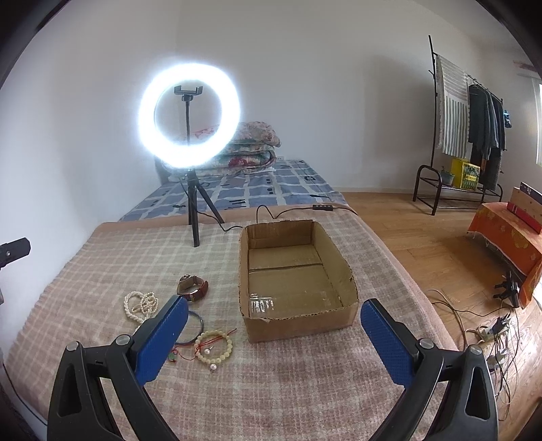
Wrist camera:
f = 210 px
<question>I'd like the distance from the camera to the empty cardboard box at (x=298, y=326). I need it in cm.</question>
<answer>Maybe 25.8 cm.</answer>
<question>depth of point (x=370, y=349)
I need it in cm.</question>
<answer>I'd say 25.2 cm.</answer>
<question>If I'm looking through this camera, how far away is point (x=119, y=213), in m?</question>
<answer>Around 0.791 m.</answer>
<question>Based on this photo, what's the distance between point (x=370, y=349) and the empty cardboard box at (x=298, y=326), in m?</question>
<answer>Estimated: 0.122 m.</answer>
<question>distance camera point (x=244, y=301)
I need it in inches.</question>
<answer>Maybe 11.9 in.</answer>
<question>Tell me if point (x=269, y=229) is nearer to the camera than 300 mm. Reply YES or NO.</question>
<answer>NO</answer>
